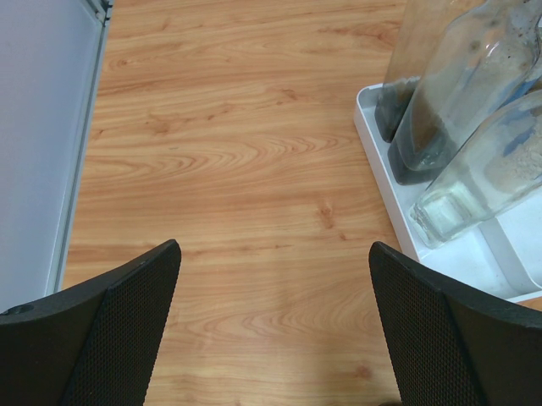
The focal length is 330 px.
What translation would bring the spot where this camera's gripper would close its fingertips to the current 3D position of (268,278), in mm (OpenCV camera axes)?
(-8, 62, 223)

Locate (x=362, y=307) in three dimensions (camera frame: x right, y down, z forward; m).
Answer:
(0.092, 0.109, 0.351)

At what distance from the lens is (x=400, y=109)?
348mm

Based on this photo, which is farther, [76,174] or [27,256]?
[76,174]

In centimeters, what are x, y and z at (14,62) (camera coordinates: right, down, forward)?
(-33.6, -18.4, 42.0)

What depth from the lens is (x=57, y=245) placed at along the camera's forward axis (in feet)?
1.515

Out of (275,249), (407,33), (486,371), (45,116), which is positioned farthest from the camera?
(45,116)

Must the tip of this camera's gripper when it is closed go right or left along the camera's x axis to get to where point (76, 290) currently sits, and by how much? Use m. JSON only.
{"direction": "left", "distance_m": 0.054}

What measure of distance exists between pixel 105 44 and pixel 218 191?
330 mm

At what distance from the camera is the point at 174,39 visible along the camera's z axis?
510 mm

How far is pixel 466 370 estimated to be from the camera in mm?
75

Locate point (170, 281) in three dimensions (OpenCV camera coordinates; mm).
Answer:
(-44, 32, 137)

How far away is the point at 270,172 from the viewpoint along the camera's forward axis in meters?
0.416

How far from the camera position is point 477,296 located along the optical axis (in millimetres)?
86

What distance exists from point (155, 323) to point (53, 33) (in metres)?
0.558

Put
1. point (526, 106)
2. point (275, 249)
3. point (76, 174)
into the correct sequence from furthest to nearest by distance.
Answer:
1. point (76, 174)
2. point (275, 249)
3. point (526, 106)

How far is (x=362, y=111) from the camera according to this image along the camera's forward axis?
41.5 cm

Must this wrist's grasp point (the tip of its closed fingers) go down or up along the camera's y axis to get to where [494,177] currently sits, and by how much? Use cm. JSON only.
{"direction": "up", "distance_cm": 3.9}

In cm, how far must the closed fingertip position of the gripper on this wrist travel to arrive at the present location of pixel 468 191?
17.8

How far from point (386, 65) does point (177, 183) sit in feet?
1.069

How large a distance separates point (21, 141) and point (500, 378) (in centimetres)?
52.9

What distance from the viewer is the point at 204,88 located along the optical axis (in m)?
0.471

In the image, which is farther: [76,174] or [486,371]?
[76,174]

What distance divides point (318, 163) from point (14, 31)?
42.7 centimetres

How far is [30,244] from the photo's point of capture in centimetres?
42.4

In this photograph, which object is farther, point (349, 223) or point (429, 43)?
point (349, 223)
